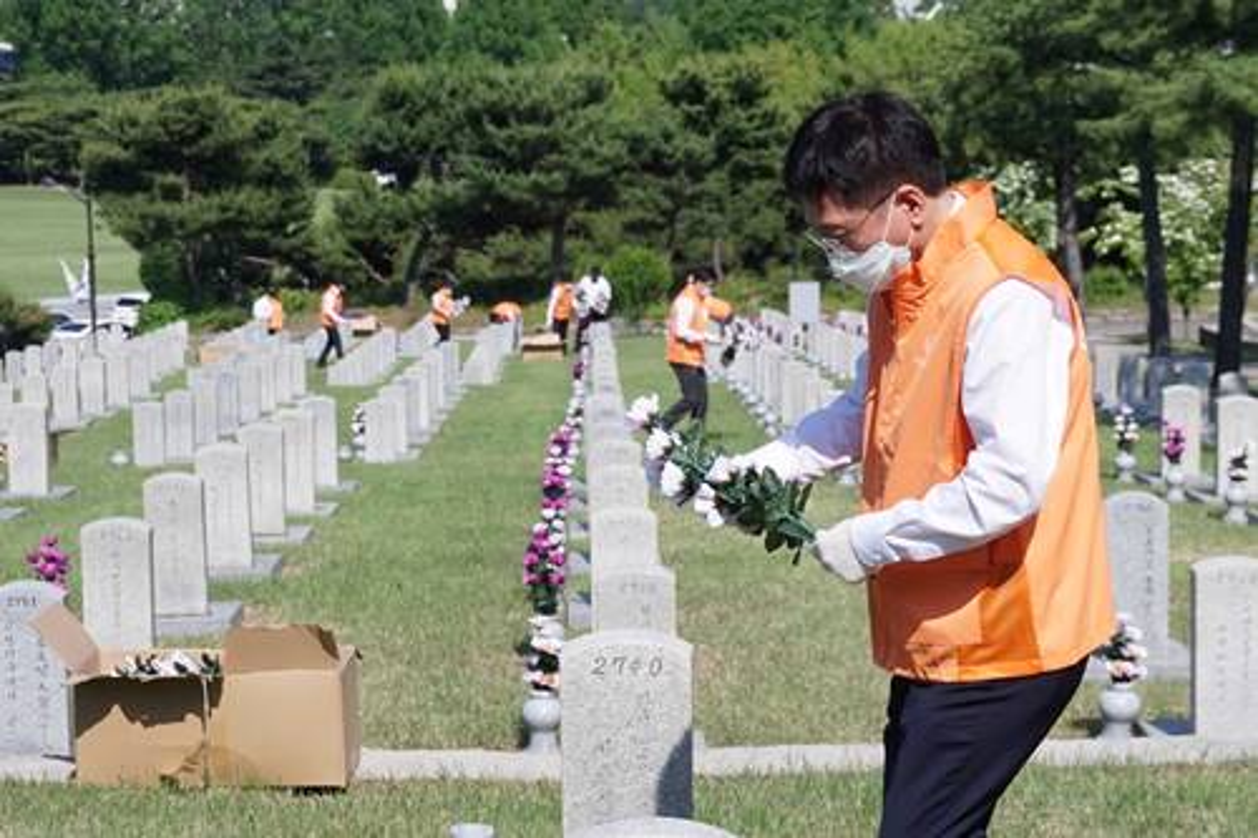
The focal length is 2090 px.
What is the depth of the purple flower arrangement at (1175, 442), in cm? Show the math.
Opposite edges: (1175, 425), (1172, 465)
Actual span ≈ 36.0 cm
Span in pixels = √((1175 - 1172)² + (465 - 425)²) = 40 px
Distance from the camera = focal length × actual span / span in pixels = 2090 × 36.0 / 40 = 1881.0 cm
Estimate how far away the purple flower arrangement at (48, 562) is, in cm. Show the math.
Opposite edges: (50, 535), (50, 584)
Actual span ≈ 25.8 cm
Span in pixels = 584 - 535 = 49 px
Distance from the camera = focal length × actual span / span in pixels = 2090 × 25.8 / 49 = 1100.4 cm
